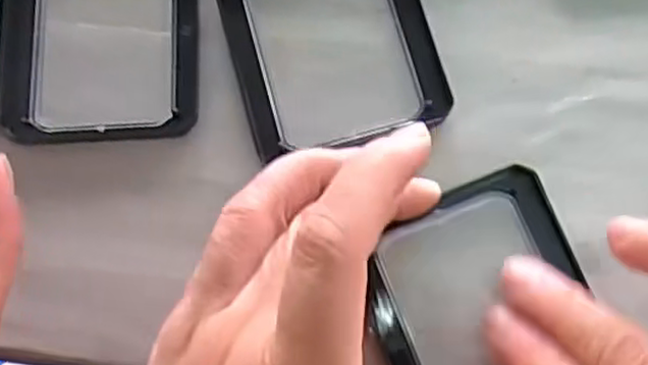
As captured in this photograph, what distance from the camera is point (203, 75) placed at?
26.0cm

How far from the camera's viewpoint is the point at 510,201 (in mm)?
235

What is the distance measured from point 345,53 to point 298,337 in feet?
0.403

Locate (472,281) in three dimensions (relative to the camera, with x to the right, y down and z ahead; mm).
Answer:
(50, 33, 235)

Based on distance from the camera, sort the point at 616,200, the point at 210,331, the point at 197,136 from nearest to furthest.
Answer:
1. the point at 210,331
2. the point at 616,200
3. the point at 197,136

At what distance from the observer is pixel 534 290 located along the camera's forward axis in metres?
0.209

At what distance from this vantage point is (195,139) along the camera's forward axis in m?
0.255

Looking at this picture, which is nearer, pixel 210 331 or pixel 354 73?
pixel 210 331

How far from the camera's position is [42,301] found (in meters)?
0.241

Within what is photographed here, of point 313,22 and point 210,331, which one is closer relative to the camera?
point 210,331

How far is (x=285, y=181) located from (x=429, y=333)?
7.4 centimetres

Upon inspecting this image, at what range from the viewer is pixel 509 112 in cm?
24.5

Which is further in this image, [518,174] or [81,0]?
[81,0]

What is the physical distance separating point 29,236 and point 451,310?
0.144 meters

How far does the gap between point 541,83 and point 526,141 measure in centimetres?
2.2

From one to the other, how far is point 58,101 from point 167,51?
0.042 meters

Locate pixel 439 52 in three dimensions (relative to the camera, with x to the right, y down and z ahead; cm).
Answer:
(4.0, -4.5, 24.7)

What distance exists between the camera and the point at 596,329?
192mm

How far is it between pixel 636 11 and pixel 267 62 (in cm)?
13.4

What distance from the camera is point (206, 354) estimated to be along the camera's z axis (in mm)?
188

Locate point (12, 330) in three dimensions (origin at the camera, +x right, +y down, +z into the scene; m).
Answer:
(-0.098, 0.047, 0.231)

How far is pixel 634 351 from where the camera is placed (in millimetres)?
184

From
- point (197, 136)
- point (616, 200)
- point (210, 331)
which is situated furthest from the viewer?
point (197, 136)
